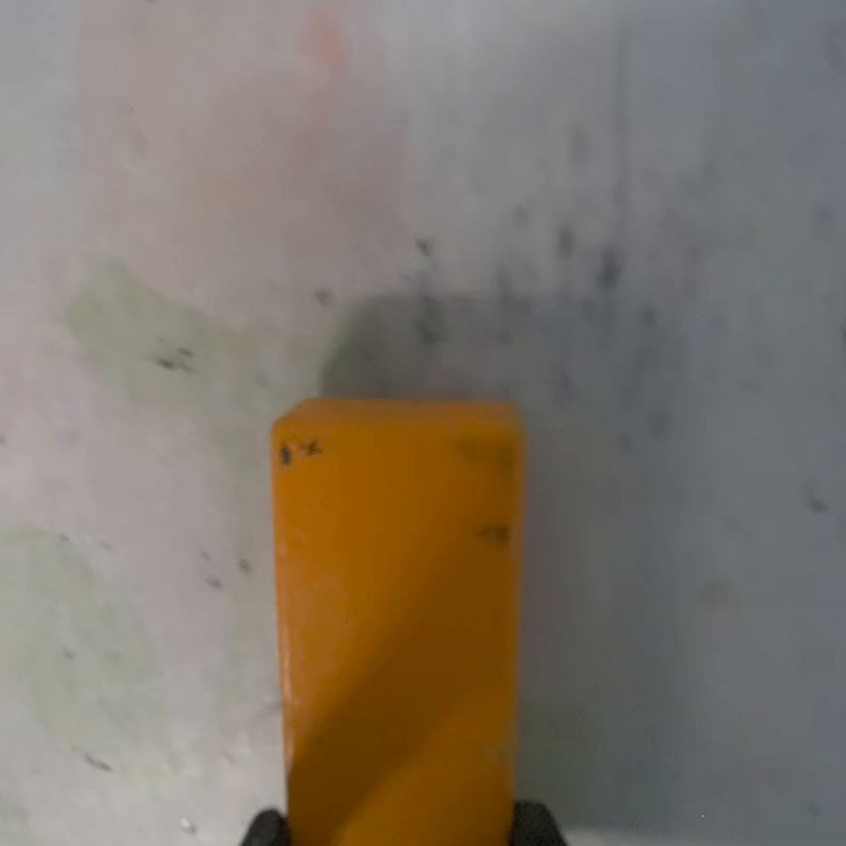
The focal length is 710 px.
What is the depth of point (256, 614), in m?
0.105
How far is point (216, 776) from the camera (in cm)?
11.1
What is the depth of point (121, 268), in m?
0.100
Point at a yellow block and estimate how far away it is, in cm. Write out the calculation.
Pixel: (399, 478)
Edge pixels: (284, 720), (514, 720)
Span in the image = 514 - 284 = 230 px
Physical span ~ 2.6 cm
Depth = focal length * physical span / span in the image = 710 * 2.6 / 230 = 8.0 cm
